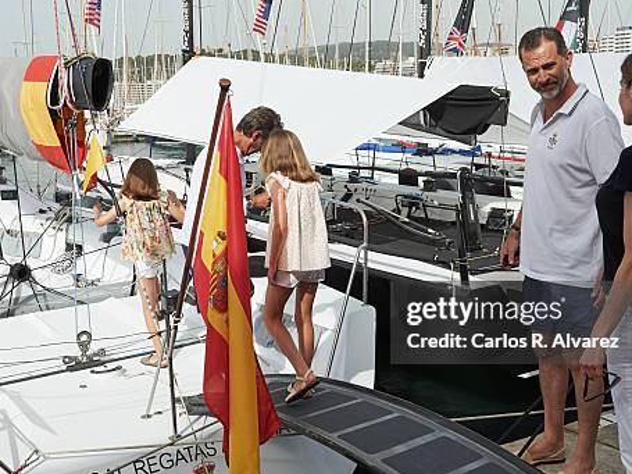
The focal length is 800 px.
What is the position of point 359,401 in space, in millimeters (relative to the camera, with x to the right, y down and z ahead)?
(210, 798, 3911)

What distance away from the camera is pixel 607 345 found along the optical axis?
2.60m

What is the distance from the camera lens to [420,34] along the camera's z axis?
1498cm

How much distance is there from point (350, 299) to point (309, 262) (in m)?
0.90

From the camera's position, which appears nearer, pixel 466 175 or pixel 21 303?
pixel 21 303

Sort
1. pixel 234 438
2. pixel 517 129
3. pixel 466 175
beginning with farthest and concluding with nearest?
pixel 517 129
pixel 466 175
pixel 234 438

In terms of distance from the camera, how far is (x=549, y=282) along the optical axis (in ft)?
10.7

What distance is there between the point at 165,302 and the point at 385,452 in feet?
4.90

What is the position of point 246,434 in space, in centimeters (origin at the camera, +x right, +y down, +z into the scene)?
(-26, 73, 297)

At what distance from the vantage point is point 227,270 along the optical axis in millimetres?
2997

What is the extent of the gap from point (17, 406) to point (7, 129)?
145 cm

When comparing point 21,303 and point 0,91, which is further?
point 21,303

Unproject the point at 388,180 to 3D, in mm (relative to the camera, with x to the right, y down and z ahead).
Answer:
(1206, -951, 13369)

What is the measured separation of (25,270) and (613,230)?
4.38m

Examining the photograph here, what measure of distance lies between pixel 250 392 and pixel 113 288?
3.17 metres

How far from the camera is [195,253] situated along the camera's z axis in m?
3.22

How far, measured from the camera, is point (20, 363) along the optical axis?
174 inches

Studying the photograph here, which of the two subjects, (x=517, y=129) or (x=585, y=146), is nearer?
(x=585, y=146)

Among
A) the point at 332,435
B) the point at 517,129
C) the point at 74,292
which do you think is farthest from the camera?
the point at 517,129

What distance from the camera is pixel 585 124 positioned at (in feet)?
10.1

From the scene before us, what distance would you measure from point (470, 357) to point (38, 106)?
4992mm

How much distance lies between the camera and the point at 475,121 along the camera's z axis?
7.59m

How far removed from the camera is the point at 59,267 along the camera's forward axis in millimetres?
6650
